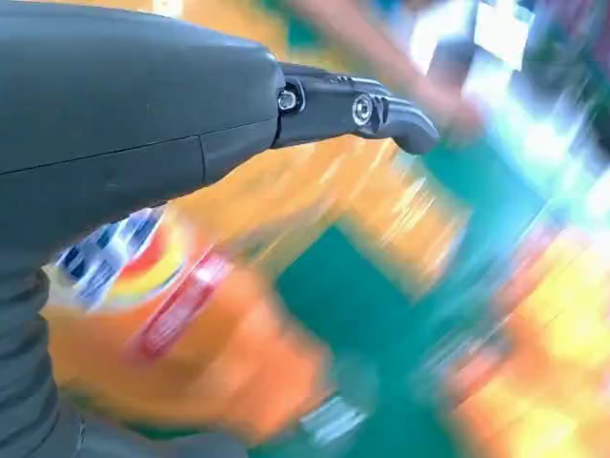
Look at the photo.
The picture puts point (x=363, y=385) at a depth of two hundred ninety-nine millimetres.
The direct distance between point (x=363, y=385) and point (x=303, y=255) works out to one hundred thirteen millimetres.
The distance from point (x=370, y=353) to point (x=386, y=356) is sixteen millimetres.
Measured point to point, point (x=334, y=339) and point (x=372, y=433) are seventy millimetres apart.
